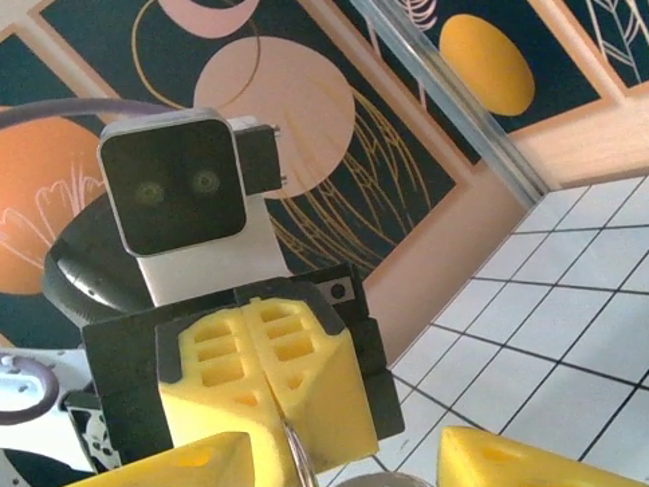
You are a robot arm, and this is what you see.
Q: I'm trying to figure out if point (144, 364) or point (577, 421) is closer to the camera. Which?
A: point (144, 364)
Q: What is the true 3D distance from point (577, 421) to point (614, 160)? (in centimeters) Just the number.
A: 43.8
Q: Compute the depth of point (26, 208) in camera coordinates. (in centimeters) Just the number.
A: 74.5
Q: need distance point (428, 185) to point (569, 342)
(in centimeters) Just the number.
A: 41.2
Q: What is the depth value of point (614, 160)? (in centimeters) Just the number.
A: 73.7
